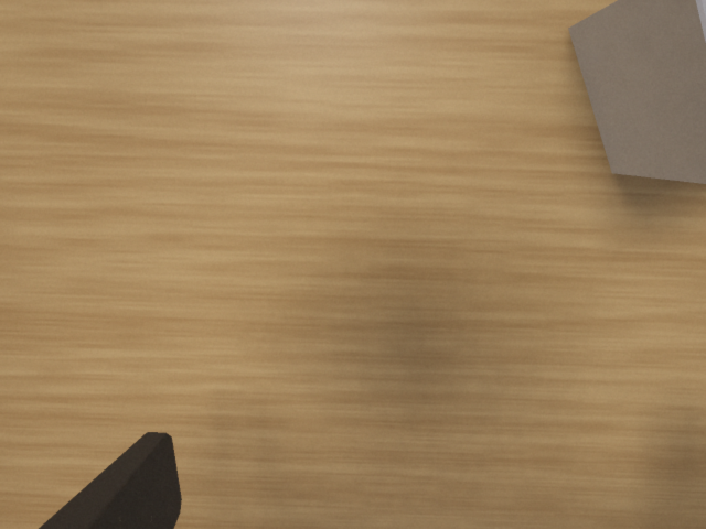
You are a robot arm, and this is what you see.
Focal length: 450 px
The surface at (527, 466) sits 5 cm from the gripper's fingertips.
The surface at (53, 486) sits 11 cm from the gripper's fingertips.
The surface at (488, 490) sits 5 cm from the gripper's fingertips.
